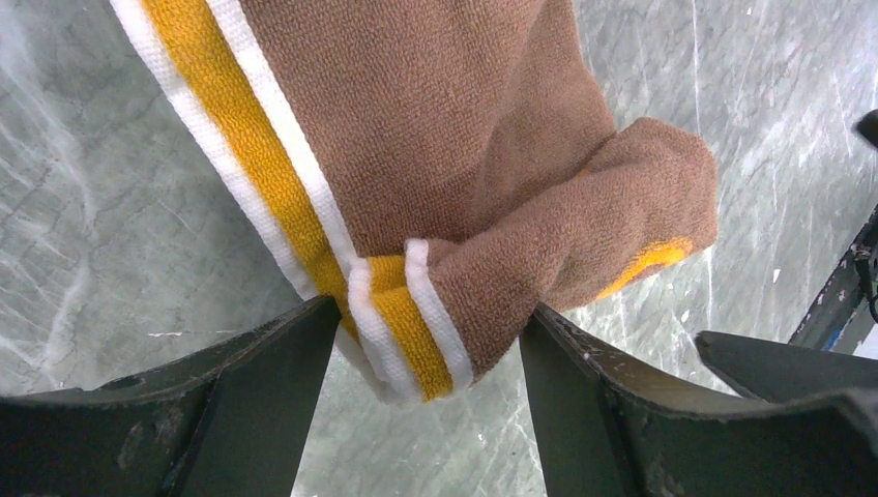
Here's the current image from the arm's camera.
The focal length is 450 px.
Question: How far back from the lens is the brown towel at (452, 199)?
a. 8 inches b. 4 inches c. 6 inches
Answer: c

Question: Does the brown towel lie on the left-hand or right-hand side of the gripper?
a. right b. left
Answer: a

